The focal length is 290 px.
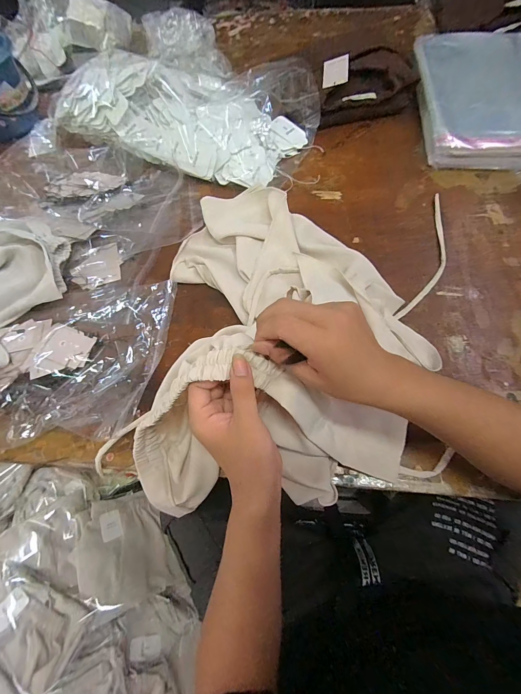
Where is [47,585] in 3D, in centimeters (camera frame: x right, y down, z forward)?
(-51.3, 57.5, 70.9)

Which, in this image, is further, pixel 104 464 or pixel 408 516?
pixel 408 516

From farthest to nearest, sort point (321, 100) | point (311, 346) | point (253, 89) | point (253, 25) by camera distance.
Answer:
point (253, 25), point (321, 100), point (253, 89), point (311, 346)

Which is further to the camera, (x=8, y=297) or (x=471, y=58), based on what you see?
(x=471, y=58)

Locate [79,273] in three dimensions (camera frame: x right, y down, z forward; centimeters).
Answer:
(-30.6, -12.4, 49.7)

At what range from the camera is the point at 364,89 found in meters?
0.58

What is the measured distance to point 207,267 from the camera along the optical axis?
1.540 ft

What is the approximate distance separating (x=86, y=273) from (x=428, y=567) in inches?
27.29

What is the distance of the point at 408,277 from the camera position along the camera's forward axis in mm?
452

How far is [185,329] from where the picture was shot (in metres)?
0.44

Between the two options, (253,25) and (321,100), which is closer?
(321,100)

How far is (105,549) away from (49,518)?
0.19 m

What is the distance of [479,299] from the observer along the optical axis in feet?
1.41

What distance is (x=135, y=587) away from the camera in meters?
0.74

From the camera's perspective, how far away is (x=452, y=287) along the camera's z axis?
444 mm

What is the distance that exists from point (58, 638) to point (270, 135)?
1.15 m

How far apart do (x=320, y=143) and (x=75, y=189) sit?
48.8 cm

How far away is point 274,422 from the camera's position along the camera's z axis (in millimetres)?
315

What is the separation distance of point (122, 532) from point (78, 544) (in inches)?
4.07

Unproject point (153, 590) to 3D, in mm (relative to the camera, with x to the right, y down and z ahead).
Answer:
(-275, 625, 752)

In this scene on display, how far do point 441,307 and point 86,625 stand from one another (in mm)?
974

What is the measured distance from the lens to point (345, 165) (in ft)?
1.84

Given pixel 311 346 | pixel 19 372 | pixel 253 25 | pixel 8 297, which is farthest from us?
pixel 253 25
